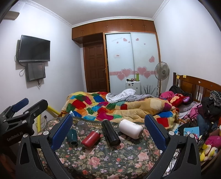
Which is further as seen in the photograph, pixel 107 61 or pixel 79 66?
pixel 79 66

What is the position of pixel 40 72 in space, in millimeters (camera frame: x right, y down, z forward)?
(-1130, -306, 1086)

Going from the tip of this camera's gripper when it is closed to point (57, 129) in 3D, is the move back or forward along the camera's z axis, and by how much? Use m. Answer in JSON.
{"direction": "back", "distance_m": 0.052}

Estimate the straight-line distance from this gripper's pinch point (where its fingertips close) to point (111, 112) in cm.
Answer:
78.7

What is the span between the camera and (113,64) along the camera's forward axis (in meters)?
2.222

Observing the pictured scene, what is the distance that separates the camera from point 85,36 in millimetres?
2148

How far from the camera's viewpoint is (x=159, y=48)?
1847 millimetres

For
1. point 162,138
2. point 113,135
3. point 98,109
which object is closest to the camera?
point 162,138

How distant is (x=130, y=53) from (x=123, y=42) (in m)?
0.369

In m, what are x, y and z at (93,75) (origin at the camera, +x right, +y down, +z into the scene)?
(-0.511, -0.538, 2.979)

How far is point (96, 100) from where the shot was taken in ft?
3.912

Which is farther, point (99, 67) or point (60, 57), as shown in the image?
point (99, 67)

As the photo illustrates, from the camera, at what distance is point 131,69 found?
7.126 ft

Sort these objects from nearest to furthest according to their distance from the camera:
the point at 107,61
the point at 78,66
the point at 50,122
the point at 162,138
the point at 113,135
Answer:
1. the point at 162,138
2. the point at 113,135
3. the point at 50,122
4. the point at 107,61
5. the point at 78,66

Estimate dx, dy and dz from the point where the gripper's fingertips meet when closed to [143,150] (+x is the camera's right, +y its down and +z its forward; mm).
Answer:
(176, 260, 192)

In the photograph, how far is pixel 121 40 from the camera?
2006mm

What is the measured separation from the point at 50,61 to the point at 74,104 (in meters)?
1.098

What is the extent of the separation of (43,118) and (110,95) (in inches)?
49.89

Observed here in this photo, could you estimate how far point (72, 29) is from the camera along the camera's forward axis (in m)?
2.035

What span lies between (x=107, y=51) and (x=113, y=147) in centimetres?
224.1

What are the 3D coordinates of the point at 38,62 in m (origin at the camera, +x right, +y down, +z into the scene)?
(-1.157, -0.475, 1.011)

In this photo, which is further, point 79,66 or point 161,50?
point 79,66

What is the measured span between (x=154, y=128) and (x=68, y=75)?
93.09 inches

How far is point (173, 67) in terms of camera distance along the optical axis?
1.367 metres

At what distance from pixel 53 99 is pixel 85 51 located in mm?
2080

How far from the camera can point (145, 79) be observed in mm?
2156

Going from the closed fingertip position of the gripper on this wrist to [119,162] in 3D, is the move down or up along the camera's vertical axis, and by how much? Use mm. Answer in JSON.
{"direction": "down", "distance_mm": 285}
